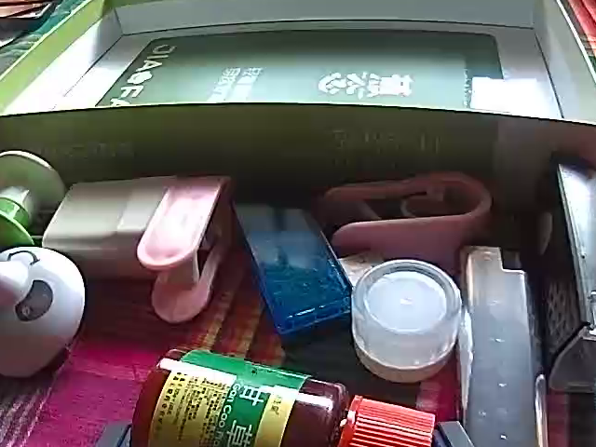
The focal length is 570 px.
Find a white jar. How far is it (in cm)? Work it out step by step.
Position in the image: (406, 317)
Edges: (406, 260), (406, 383)
Apparent span = 383 - 260 = 123 px
Physical span ≈ 3.1 cm
Depth = focal length × physical span / apparent span = 570 × 3.1 / 123 = 14.4 cm
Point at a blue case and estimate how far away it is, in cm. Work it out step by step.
Position in the image: (296, 271)
Edges: (255, 276), (331, 250)
Apparent span = √((331 - 255)² + (276 - 250)²) = 80 px
Physical span ≈ 2.2 cm
Depth = focal length × physical span / apparent span = 570 × 2.2 / 80 = 15.7 cm
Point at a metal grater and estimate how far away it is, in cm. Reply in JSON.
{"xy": [583, 271], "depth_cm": 12.2}
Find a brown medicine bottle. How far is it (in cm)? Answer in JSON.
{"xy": [243, 441], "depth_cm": 10.2}
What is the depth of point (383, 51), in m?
0.25
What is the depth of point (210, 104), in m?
0.17
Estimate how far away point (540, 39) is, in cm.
24.0
